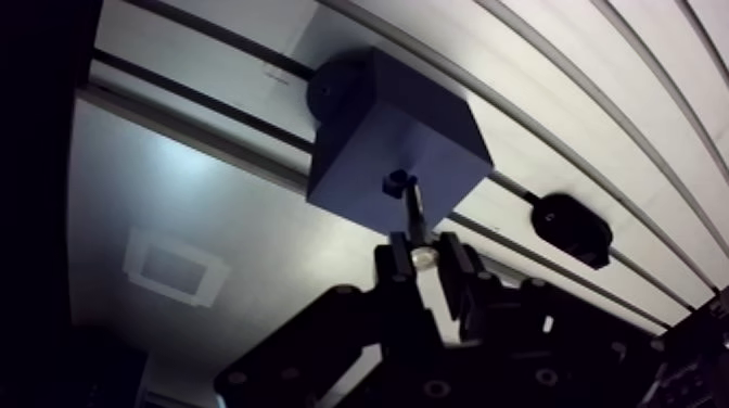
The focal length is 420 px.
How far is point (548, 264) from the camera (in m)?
0.381
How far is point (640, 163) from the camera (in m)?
0.286
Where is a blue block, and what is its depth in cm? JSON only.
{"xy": [398, 124], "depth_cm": 19.5}
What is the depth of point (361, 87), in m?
0.219
